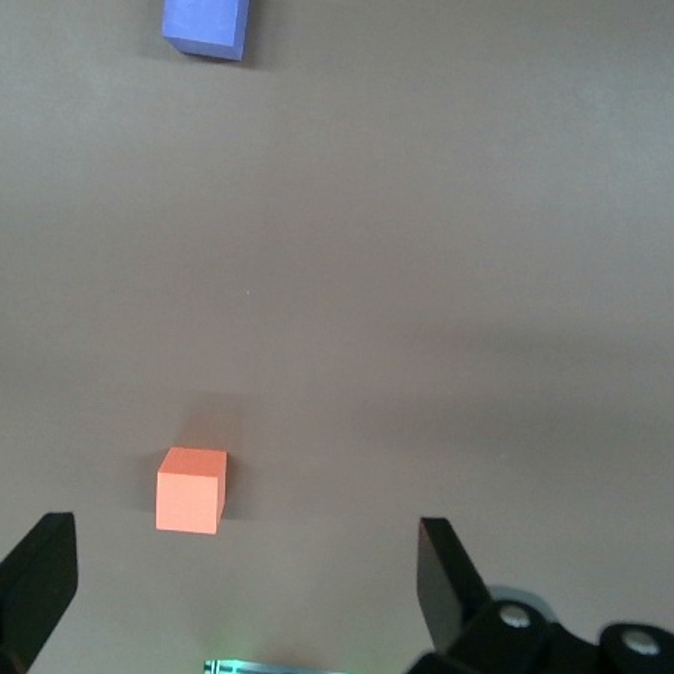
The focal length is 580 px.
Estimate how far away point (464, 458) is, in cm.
61.6
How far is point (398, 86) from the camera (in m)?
0.530
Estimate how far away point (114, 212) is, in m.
0.564
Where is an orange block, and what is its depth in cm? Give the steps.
Pixel: (191, 478)
Endpoints: (187, 532), (194, 449)
Apparent span = √((194 − 187)² + (532 − 449)²) = 83 px
True span ≈ 8.2 cm
Distance = focal length × true span ÷ apparent span = 580 × 8.2 ÷ 83 = 57.3 cm
